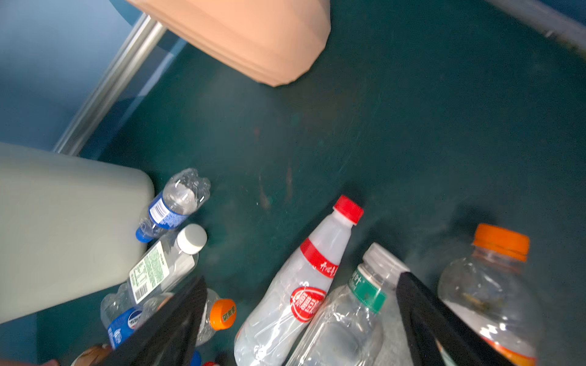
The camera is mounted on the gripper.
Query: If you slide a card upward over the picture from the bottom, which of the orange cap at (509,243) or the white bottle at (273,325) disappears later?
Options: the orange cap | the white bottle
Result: the orange cap
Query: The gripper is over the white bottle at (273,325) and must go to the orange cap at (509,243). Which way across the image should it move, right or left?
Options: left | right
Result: right
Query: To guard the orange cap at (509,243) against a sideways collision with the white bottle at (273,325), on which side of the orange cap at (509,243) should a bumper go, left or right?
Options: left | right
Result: left
